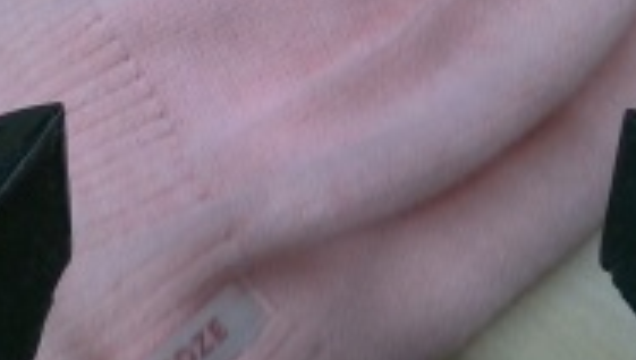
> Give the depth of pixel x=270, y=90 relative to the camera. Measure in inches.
Approximately 6 in.
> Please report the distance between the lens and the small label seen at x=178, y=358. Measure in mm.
It's 133 mm away.
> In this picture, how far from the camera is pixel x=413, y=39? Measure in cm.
The camera is 16 cm from pixel x=413, y=39.
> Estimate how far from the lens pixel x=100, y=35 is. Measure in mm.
Close to 162 mm.
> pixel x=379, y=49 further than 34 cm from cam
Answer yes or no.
no
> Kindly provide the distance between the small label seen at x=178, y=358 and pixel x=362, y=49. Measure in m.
The distance is about 0.07 m.
